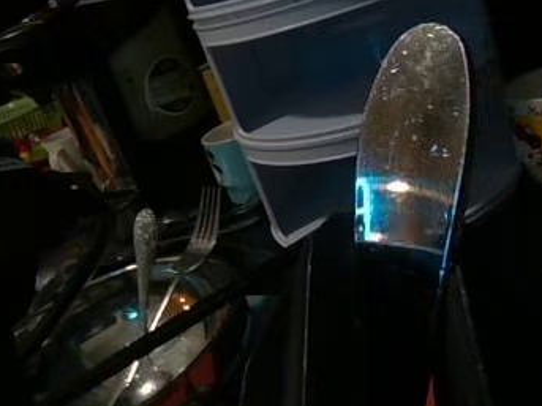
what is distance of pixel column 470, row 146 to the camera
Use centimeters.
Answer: 9.8 centimeters
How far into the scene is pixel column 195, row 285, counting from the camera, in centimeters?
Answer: 40.5 centimeters
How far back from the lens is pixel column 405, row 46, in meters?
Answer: 0.118 meters
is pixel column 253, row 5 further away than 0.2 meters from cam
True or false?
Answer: True
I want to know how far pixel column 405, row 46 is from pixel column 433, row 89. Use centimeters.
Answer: 1.6 centimeters
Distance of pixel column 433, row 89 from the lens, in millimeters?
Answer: 106 millimeters
